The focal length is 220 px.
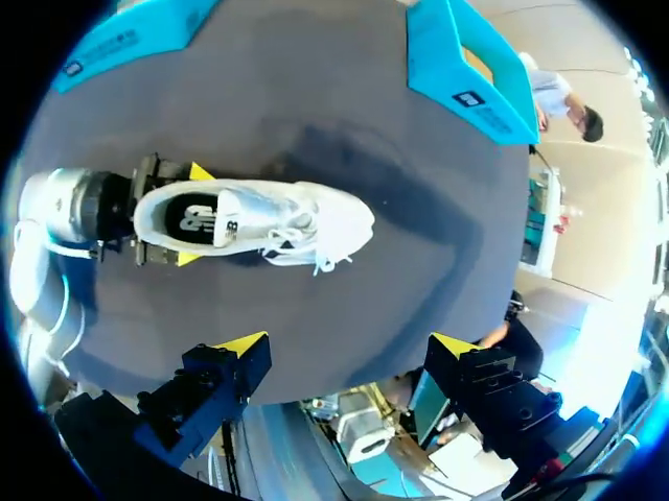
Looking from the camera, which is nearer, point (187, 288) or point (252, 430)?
point (187, 288)

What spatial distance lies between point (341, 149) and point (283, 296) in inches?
9.38

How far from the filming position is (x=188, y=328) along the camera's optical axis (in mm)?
259

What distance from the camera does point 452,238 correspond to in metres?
0.45

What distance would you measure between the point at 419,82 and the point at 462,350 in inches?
16.92

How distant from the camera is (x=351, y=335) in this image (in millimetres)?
393

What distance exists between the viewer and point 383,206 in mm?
356

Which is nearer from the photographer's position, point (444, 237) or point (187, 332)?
point (187, 332)

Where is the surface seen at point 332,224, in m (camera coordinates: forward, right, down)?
(0.247, -0.019, -0.036)

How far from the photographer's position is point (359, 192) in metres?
0.33

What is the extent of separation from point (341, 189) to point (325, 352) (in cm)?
28.5

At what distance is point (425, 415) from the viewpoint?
0.72m

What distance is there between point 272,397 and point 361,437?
1217 mm

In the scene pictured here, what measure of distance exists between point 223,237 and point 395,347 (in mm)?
418

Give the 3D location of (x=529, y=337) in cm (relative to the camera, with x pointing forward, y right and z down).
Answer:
(83.2, 97.1, 43.9)

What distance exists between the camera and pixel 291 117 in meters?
0.26

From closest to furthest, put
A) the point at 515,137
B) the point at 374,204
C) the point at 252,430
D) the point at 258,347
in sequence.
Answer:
1. the point at 258,347
2. the point at 374,204
3. the point at 515,137
4. the point at 252,430

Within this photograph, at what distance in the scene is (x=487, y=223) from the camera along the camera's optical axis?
20.03 inches

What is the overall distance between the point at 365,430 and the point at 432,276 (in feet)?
4.50

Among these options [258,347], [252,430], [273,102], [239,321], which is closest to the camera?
[258,347]

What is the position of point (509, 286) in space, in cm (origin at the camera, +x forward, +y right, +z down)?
(68.6, 62.1, 11.6)

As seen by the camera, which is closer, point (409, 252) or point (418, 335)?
point (409, 252)

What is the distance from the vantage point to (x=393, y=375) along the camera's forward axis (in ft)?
1.59
